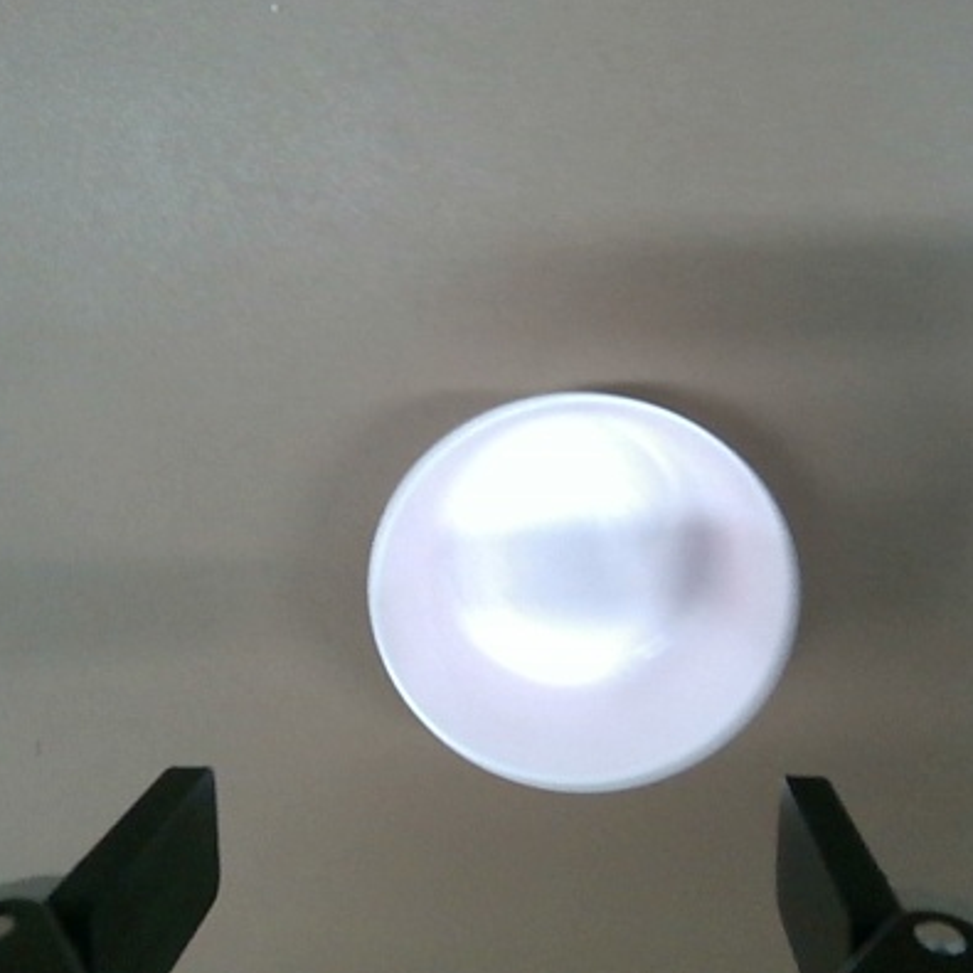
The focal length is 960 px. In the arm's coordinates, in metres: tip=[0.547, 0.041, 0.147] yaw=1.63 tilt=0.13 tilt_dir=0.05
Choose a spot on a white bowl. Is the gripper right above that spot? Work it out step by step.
White bowl: pixel (582, 587)
Going straight down, the gripper lands at: (527, 568)
Error right in the image ≈ 0.018 m
Error up in the image ≈ -0.007 m
Image right, in the arm's axes = (cos(yaw), sin(yaw)) = (cos(1.63), sin(1.63)) = (-0.059, 0.998)
Image up, in the arm's axes = (-sin(yaw), cos(yaw)) = (-0.998, -0.059)
Move = error right × image right + error up × image up = 0.018 × (-0.059, 0.998) + (-0.007) × (-0.998, -0.059) = (0.006, 0.018) m
Goal = tip + move = (0.547, 0.041) + (0.006, 0.018) = (0.553, 0.059) m
Distance to move = √(0.006² + 0.018²) = 0.019 m
Lined up (within 0.02 m)? 0.019 < 0.02, so yes
